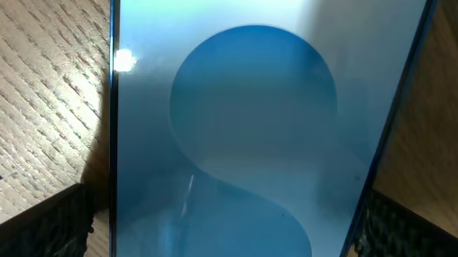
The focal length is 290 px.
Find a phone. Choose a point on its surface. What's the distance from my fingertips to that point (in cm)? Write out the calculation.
Where the fingertips would meet: at (221, 201), depth ≈ 9.5 cm
Phone: at (270, 23), depth ≈ 7.8 cm
Ahead = object depth - fingertip depth = 7.8 - 9.5 = -1.7 cm
Right of the fingertips ≈ 1.3 cm
Down from the fingertips ≈ -5.3 cm
Straight-line distance = √(ahead² + right² + down²) = √((-1.7)² + 1.3² + (-5.3)²) = 5.7 cm
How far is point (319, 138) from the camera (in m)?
0.089
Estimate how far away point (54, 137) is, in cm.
9.0
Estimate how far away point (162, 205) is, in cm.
9.6
